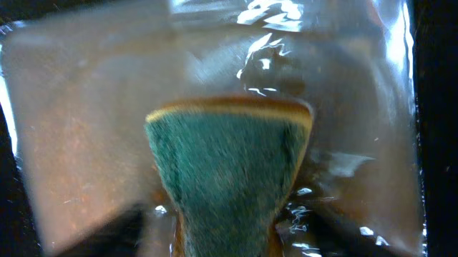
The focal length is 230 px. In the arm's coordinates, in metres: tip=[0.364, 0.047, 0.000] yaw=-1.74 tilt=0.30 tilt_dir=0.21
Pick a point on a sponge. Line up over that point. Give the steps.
Sponge: at (229, 179)
Going straight down, the gripper lands at: (226, 211)
Offset right in the picture ≈ 0.001 m
Offset up in the picture ≈ 0.014 m
Picture right, in the arm's axes = (cos(yaw), sin(yaw)) = (cos(-1.74), sin(-1.74)) = (-0.168, -0.986)
Picture up, in the arm's axes = (-sin(yaw), cos(yaw)) = (0.986, -0.168)
Move = offset right · picture right + offset up · picture up = 0.001 · (-0.168, -0.986) + 0.014 · (0.986, -0.168) = (0.014, -0.003) m
Target = tip + move = (0.364, 0.047) + (0.014, -0.003) = (0.378, 0.044) m
Distance to move = √(0.014² + (-0.003)²) = 0.014 m
Already lined up (within 0.02 m)? 0.014 < 0.02, so yes
